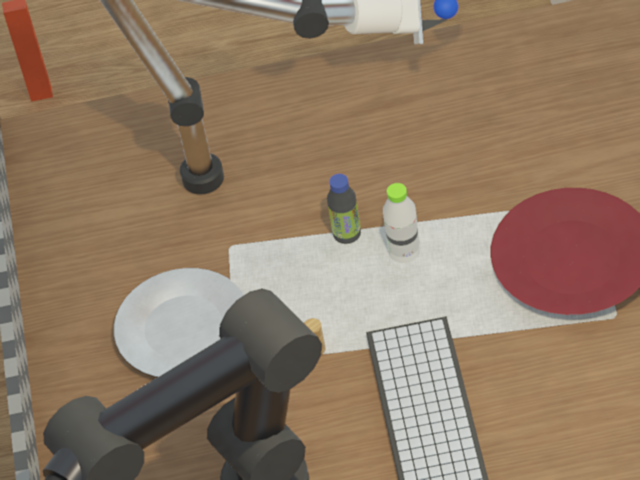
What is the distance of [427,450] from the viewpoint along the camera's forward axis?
10.411ft

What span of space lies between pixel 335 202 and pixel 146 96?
51.0 cm

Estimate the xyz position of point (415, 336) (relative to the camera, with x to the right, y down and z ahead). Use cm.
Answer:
(14.9, 15.0, 331.0)

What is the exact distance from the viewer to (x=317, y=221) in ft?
11.499

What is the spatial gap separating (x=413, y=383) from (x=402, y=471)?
0.158 meters

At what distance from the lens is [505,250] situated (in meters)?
3.403

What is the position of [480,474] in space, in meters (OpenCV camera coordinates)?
(0.237, 0.346, 3.136)

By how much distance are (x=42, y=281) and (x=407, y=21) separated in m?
0.739

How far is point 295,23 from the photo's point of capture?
3.253m

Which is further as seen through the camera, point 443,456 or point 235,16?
point 235,16

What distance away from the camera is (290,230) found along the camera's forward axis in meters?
3.499

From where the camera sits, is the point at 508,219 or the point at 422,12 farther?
the point at 422,12

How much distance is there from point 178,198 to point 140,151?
134mm

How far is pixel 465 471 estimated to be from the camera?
10.321 feet

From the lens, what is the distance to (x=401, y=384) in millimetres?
3255

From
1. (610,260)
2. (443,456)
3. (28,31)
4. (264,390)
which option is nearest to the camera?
(264,390)

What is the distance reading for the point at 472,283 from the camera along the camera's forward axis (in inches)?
133.30
